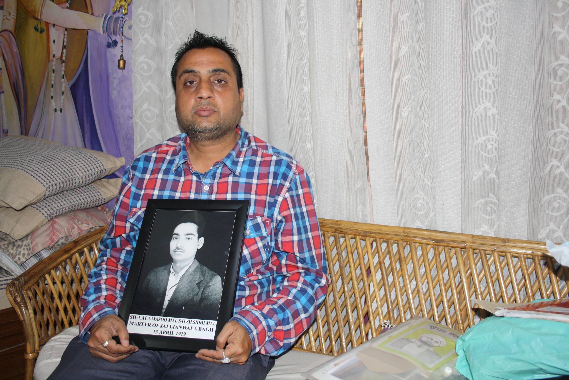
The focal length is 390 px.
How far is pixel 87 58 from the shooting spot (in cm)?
190

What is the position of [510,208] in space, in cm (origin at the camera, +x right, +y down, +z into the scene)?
(62, 5, 108)

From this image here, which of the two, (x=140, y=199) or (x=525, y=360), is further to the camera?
(x=140, y=199)

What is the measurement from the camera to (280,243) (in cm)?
109

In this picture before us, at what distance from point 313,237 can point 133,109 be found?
1028 mm

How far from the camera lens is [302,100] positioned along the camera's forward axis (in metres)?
1.30

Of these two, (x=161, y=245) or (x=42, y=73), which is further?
(x=42, y=73)

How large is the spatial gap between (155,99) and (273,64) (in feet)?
1.83

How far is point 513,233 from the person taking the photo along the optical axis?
1.09 metres

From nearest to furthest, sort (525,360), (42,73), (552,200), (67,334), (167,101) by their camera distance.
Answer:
(525,360)
(552,200)
(67,334)
(167,101)
(42,73)

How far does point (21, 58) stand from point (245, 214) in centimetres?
185

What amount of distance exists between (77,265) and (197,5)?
118 centimetres

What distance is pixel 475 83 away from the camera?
3.49ft

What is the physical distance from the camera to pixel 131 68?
5.87ft

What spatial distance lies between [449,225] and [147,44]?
1.34 m

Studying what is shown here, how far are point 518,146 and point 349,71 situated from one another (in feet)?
1.73

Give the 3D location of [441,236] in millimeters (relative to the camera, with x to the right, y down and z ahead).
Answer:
(436, 129, 1084)

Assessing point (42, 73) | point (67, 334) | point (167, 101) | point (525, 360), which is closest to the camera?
point (525, 360)

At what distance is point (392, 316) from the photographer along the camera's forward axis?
1153 mm

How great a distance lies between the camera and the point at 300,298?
102 cm

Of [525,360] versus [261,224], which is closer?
[525,360]

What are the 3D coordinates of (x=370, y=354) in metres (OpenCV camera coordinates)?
(0.18, 0.35, 0.83)

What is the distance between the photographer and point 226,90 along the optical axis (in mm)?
1222
